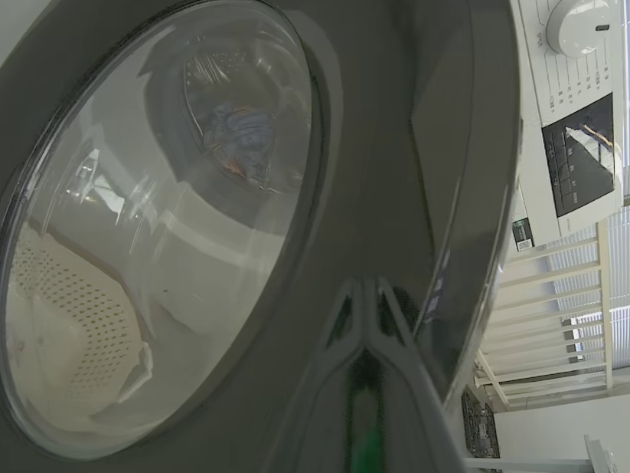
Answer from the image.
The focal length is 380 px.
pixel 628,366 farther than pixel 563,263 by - 52 centimeters
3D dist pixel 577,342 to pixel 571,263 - 61 centimeters
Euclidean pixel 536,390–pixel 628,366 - 55 centimeters
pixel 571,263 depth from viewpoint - 136 centimeters
